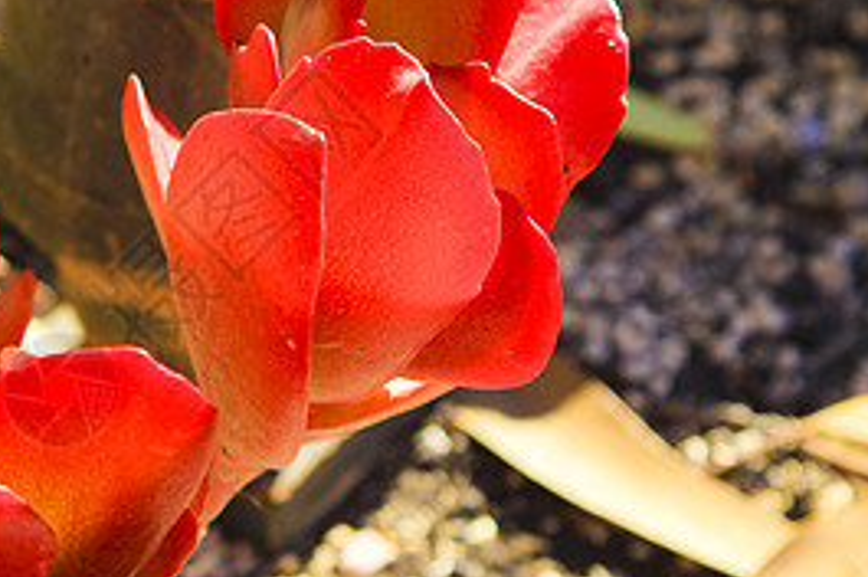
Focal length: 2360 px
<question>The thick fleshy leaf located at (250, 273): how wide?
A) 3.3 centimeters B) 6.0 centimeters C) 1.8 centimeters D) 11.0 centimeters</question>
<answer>A</answer>
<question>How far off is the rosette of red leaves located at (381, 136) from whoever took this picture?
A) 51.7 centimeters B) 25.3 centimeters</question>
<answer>A</answer>
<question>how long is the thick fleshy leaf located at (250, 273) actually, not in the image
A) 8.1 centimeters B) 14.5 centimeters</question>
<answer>A</answer>
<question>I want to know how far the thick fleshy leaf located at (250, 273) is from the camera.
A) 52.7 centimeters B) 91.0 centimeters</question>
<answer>A</answer>
